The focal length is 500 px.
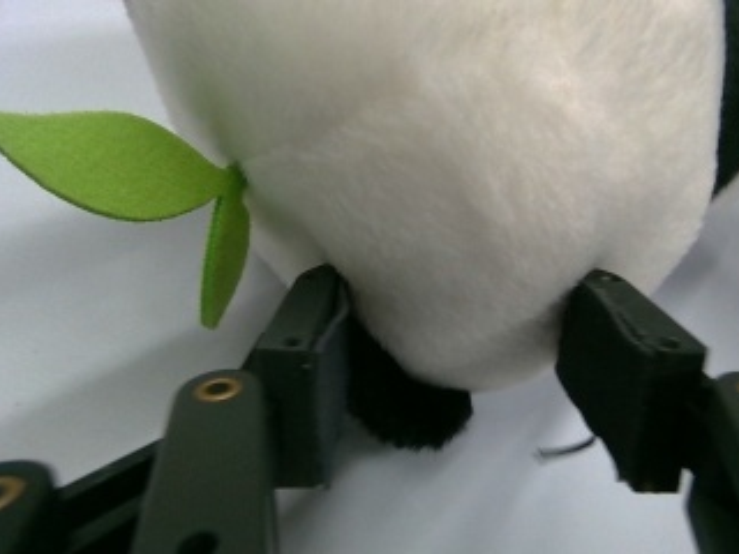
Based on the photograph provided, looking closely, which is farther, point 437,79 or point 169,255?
point 169,255

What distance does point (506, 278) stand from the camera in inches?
3.39

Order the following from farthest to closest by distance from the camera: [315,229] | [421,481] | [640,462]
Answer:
1. [421,481]
2. [315,229]
3. [640,462]

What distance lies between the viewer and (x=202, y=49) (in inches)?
3.23

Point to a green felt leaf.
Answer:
(114, 162)

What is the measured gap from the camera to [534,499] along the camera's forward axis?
5.06 inches

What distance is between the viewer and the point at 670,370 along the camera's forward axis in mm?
68

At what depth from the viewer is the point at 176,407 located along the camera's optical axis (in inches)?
2.60

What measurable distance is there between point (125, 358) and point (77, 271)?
0.089 ft

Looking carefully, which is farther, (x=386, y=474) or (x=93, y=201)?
(x=386, y=474)

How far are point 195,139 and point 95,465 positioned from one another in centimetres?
6.7

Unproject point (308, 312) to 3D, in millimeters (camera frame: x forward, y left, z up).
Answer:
(83, 10, -6)

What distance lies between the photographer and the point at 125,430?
11.1 cm

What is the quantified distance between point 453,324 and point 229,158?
0.052 meters

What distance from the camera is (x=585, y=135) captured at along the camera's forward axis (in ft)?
0.312

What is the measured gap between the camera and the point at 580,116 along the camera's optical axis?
0.094 metres

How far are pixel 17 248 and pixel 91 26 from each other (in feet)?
0.328

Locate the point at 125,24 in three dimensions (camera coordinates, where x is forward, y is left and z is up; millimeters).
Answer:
(192, 89, 93)
